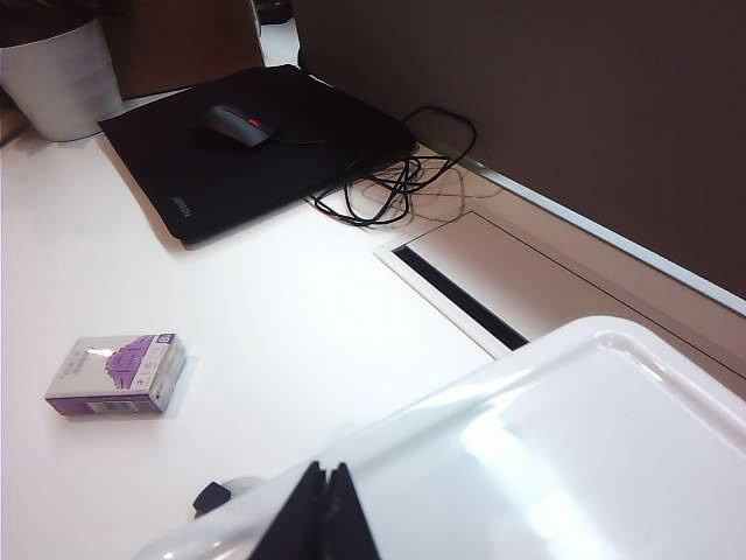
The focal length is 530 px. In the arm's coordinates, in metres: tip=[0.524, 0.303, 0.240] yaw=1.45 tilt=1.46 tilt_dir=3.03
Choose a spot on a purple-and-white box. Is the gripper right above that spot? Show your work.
Purple-and-white box: at (110, 373)
Going straight down, the gripper lands: below the image
Error right in the image: about -0.187 m
Error up in the image: about 0.186 m
Image right, in the arm's axes = (cos(yaw), sin(yaw)) = (cos(1.45), sin(1.45)) = (0.121, 0.993)
Image up, in the arm's axes = (-sin(yaw), cos(yaw)) = (-0.993, 0.121)
Move = error right * image right + error up * image up = -0.187 * (0.121, 0.993) + 0.186 * (-0.993, 0.121) = (-0.207, -0.163) m
Target = tip + move = (0.524, 0.303) + (-0.207, -0.163) = (0.317, 0.140) m
Distance to move = sqrt((-0.207)^2 + (-0.163)^2) = 0.263 m
Lined up (within 0.02 m)? 0.263 >= 0.02, so no
